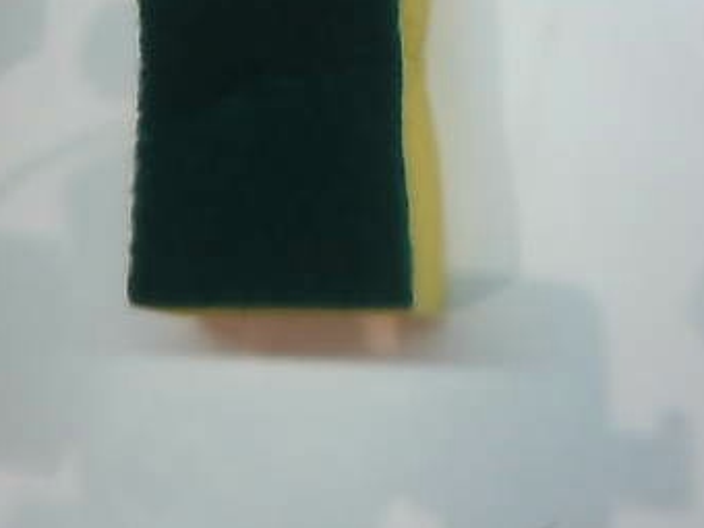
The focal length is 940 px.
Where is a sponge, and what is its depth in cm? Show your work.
Position in the image: (284, 137)
Edges: (142, 77), (424, 76)
Span in pixels = sqrt((424 - 142)**2 + (77 - 76)**2) = 282 px
Actual span ~ 6.8 cm
Depth = focal length * actual span / span in pixels = 940 * 6.8 / 282 = 22.7 cm
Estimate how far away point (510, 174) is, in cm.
21.7
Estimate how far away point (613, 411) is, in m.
0.203
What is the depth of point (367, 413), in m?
0.227
